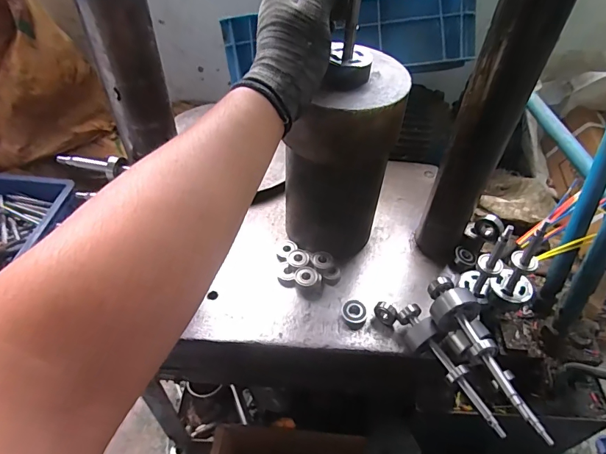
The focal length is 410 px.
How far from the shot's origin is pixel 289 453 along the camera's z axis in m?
0.789

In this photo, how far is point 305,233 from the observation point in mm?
584

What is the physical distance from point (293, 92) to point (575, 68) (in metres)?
0.956

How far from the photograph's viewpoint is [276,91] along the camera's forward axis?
33.5 cm

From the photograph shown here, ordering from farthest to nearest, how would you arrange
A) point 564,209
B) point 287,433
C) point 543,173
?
point 543,173, point 287,433, point 564,209

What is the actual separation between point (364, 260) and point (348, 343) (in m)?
0.136

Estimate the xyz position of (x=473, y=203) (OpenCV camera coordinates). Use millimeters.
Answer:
(226, -32, 529)

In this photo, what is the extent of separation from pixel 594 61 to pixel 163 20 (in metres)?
1.048

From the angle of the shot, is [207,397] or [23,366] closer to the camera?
[23,366]

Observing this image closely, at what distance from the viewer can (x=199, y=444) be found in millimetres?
807

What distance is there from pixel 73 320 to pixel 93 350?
0.018m

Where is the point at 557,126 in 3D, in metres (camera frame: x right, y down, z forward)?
(0.408, -0.161, 0.632)

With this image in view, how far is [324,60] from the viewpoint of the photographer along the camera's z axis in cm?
35.4

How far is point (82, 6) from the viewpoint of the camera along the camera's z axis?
1.281 ft

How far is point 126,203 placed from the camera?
0.235 meters

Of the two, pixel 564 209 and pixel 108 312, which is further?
pixel 564 209

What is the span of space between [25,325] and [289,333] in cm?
35.5

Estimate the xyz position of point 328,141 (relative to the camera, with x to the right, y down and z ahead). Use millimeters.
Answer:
(27, -89, 427)

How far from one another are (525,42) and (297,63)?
0.222m

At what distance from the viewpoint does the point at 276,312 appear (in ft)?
1.749

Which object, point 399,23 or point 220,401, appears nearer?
point 399,23

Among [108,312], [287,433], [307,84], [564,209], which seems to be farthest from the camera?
[287,433]

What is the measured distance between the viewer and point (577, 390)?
666 mm
